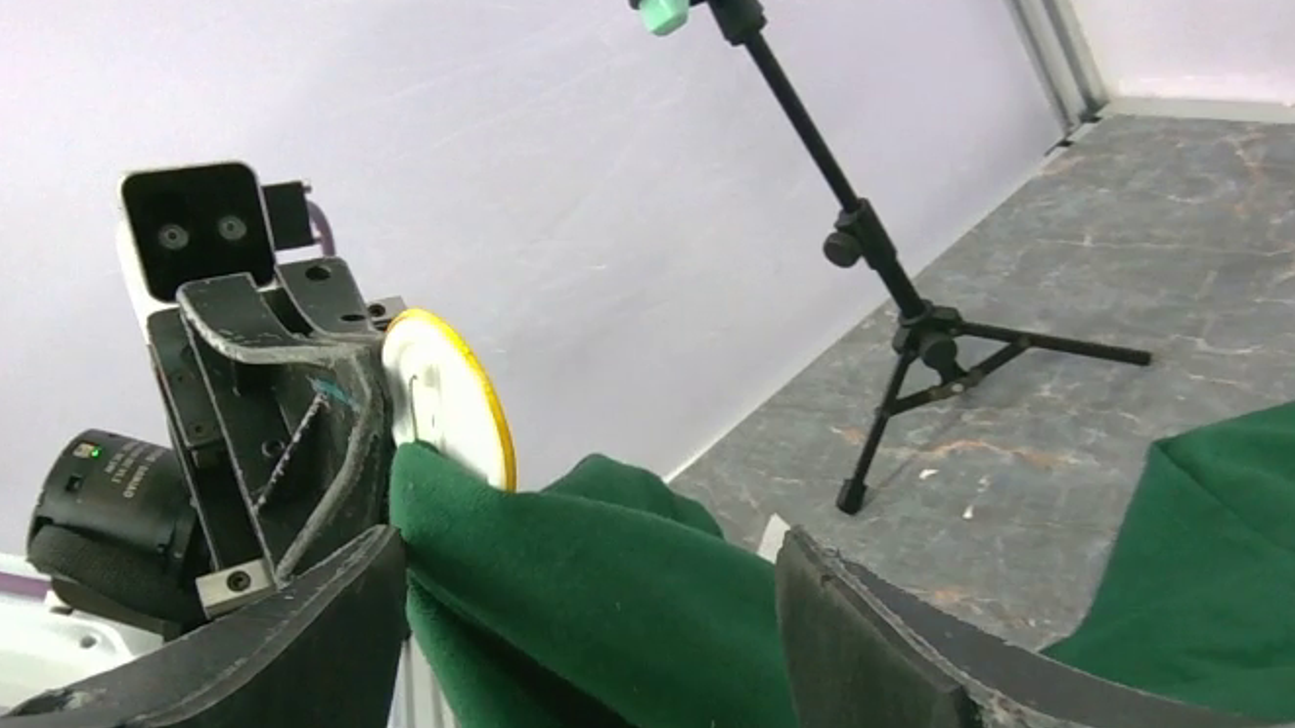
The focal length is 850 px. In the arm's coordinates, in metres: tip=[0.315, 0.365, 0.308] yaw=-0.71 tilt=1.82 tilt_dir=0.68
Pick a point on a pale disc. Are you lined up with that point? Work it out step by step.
Pale disc: pixel (445, 402)
Where the gripper would land, going straight down: (589, 540)
Offset right in the image ~ -0.009 m
Offset up in the image ~ 0.013 m
Image right, in the arm's axes = (cos(yaw), sin(yaw)) = (cos(-0.71), sin(-0.71)) = (0.758, -0.652)
Image up, in the arm's axes = (-sin(yaw), cos(yaw)) = (0.652, 0.758)
Move = offset right * image right + offset up * image up = -0.009 * (0.758, -0.652) + 0.013 * (0.652, 0.758) = (0.002, 0.016) m
Target = tip + move = (0.315, 0.365) + (0.002, 0.016) = (0.317, 0.381) m
Distance to move = sqrt(0.002**2 + 0.016**2) = 0.016 m
Lined up (within 0.02 m)? 0.016 < 0.02, so yes
